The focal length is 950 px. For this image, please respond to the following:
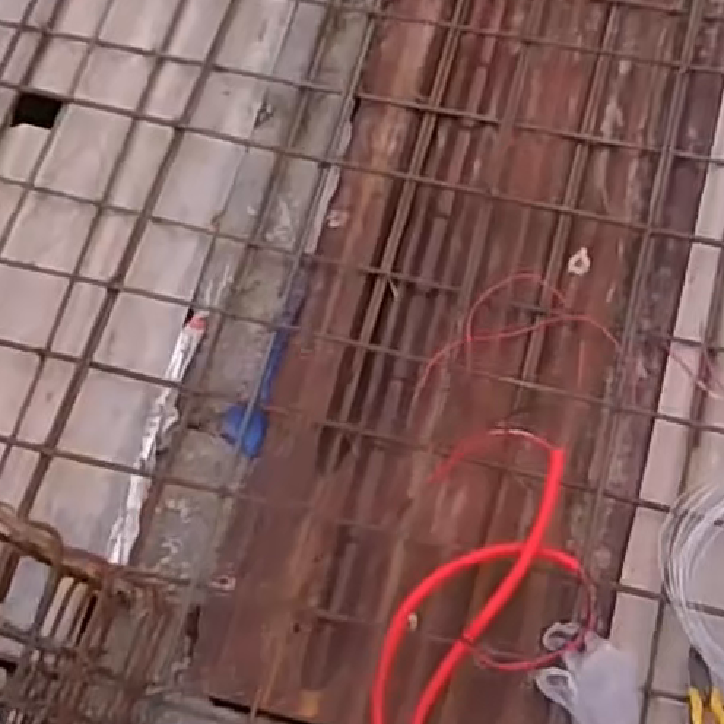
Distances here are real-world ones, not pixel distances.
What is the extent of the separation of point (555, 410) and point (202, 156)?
0.816 meters

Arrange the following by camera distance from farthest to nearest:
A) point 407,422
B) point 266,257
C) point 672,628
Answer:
point 266,257, point 407,422, point 672,628

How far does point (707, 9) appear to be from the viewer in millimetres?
1934

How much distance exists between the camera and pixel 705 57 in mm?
1892

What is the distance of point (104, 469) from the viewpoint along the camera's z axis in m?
1.666

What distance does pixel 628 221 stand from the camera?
1.759m

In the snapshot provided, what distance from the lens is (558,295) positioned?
171.9 centimetres

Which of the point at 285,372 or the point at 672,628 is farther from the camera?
the point at 285,372

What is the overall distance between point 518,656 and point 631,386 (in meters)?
0.506

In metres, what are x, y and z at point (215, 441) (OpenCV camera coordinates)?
(-0.250, 0.143, 1.676)

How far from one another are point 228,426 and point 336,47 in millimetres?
804

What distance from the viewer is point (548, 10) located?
1.943 m

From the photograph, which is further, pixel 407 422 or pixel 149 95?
pixel 149 95

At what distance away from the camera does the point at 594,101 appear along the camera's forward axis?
1.870 metres

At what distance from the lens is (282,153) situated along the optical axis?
188.1 centimetres

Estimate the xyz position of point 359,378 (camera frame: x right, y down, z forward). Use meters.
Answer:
(0.000, 0.034, 1.676)

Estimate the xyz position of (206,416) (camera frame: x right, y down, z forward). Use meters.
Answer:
(-0.267, 0.101, 1.696)

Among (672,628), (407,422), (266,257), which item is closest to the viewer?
(672,628)

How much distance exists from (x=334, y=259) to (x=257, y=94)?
1.270 ft

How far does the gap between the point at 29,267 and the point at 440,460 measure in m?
0.830

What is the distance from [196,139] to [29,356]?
0.508m

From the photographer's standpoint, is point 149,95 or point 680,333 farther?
point 149,95

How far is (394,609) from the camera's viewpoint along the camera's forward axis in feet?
4.984
